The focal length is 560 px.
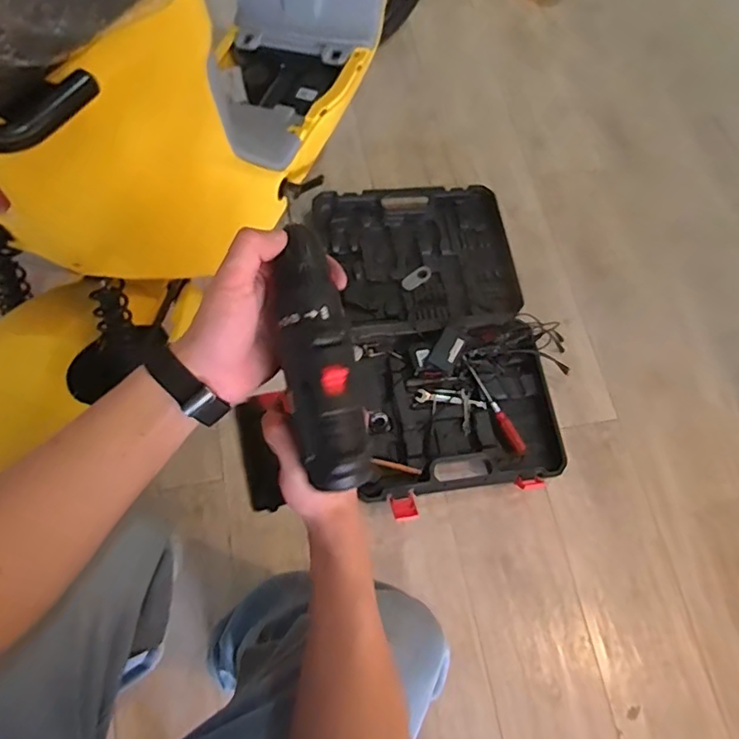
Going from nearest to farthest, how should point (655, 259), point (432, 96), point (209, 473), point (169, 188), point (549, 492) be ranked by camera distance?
1. point (169, 188)
2. point (209, 473)
3. point (549, 492)
4. point (655, 259)
5. point (432, 96)

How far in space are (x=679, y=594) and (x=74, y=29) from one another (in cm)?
125.1

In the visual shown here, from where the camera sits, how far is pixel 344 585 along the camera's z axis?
0.41 metres

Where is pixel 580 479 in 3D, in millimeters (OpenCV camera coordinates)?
(415, 217, 1091)

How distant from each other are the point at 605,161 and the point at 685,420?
0.61 meters

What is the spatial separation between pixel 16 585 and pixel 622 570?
3.380 ft

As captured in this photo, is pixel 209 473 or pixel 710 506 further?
pixel 710 506

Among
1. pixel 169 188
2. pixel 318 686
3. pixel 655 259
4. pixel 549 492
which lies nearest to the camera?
pixel 318 686

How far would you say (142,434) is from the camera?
0.36 metres

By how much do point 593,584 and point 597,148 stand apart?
0.97 metres

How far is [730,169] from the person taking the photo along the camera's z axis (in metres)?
1.32

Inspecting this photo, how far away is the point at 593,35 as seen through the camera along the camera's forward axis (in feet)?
4.91

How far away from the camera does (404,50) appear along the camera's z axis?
4.753 ft

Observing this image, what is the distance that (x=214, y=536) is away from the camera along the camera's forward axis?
97.1cm

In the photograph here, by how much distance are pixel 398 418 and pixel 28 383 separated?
0.62 m

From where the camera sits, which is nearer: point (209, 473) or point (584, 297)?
point (209, 473)

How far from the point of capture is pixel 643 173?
4.061 feet

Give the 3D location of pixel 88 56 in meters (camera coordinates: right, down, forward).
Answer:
(-0.251, -0.280, 0.496)

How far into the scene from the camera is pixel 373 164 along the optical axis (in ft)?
4.11

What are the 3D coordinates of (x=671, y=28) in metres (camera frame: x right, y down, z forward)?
(0.800, -0.902, 1.469)

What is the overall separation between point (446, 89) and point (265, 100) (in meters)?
0.61

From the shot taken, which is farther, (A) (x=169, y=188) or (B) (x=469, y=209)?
(B) (x=469, y=209)

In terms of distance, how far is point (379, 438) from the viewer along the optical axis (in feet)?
3.40
